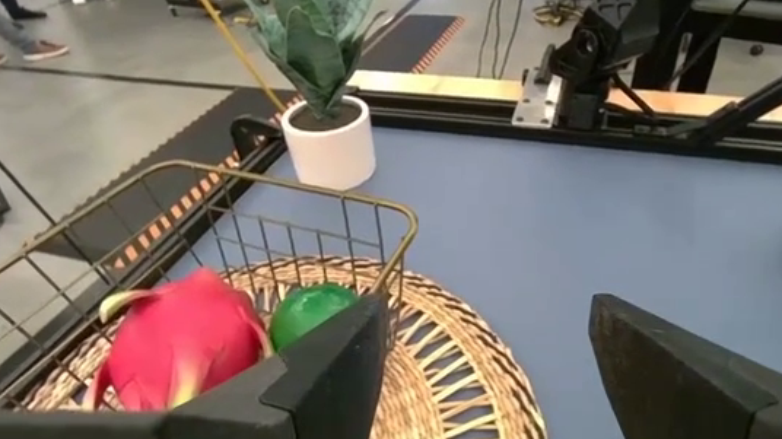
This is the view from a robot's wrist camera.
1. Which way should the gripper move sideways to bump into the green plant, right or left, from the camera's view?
Left.
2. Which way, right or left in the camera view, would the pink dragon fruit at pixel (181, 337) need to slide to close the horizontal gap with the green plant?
Right.
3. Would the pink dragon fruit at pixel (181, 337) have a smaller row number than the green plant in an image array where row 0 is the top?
No.
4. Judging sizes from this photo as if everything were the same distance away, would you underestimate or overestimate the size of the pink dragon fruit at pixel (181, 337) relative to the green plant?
Overestimate.
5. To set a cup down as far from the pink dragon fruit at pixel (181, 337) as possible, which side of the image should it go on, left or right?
Right.
